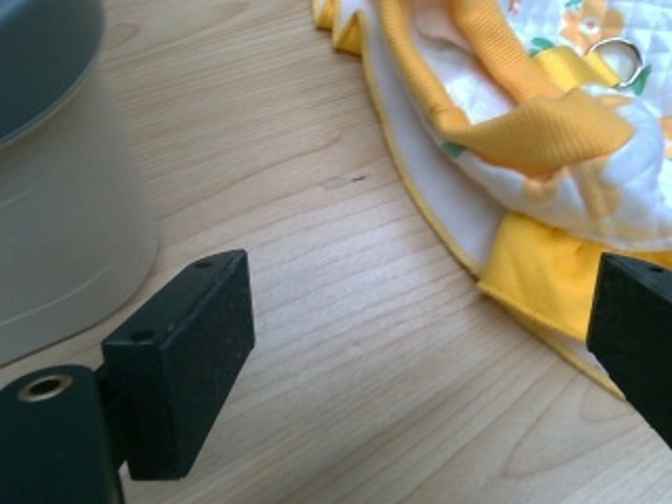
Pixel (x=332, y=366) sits 135 mm from the camera.
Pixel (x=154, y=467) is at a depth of 68 mm.
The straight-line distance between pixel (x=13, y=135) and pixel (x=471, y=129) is 113 mm.
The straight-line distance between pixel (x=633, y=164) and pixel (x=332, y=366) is 103 mm.
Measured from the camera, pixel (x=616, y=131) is 122 mm away.
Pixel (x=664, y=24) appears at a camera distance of 189 mm.
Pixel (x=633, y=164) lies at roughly 119 mm from the camera.
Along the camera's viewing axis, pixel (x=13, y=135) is 73 mm out.
